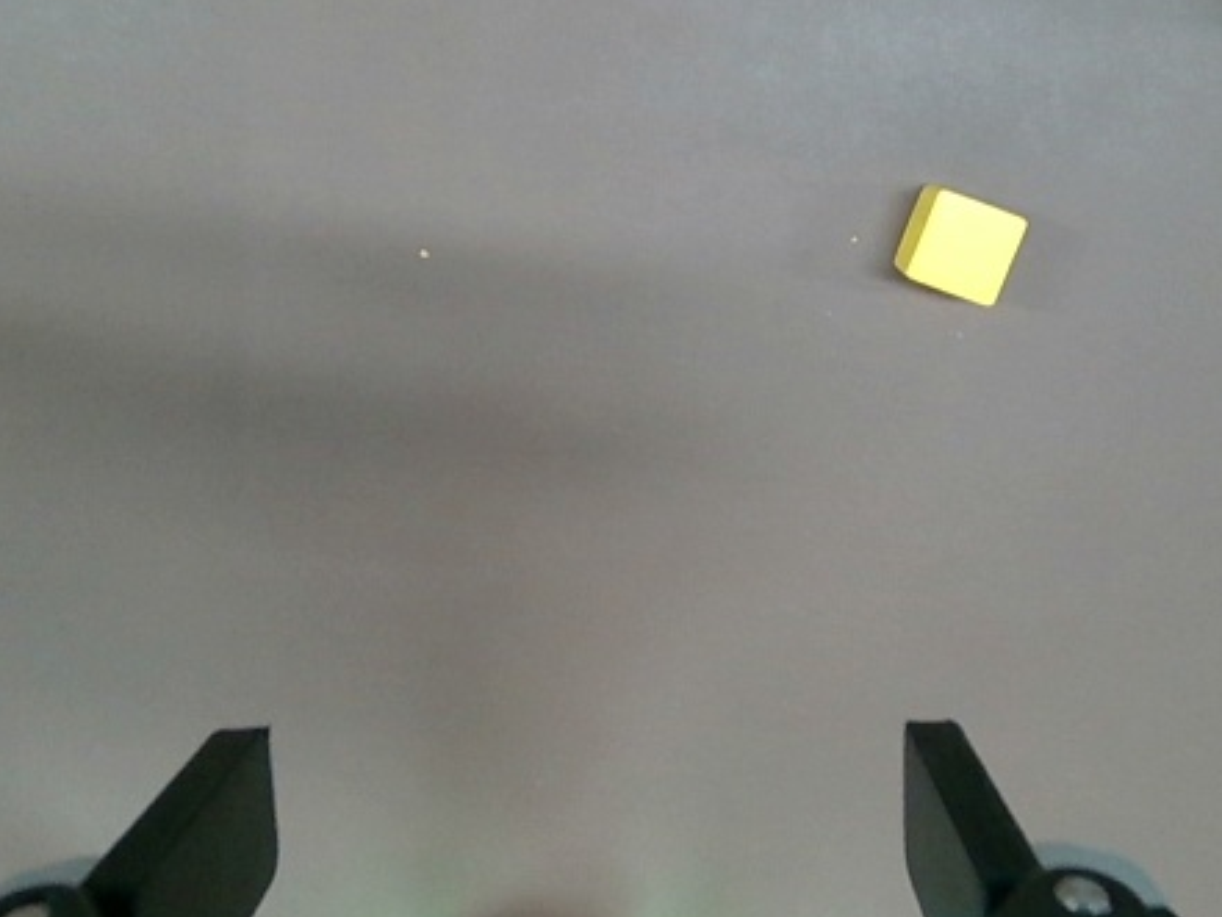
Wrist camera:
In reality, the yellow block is 6 cm wide.
